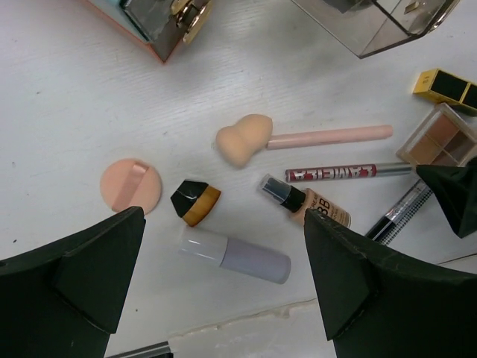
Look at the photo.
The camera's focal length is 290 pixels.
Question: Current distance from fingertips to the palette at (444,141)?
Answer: 28.5 cm.

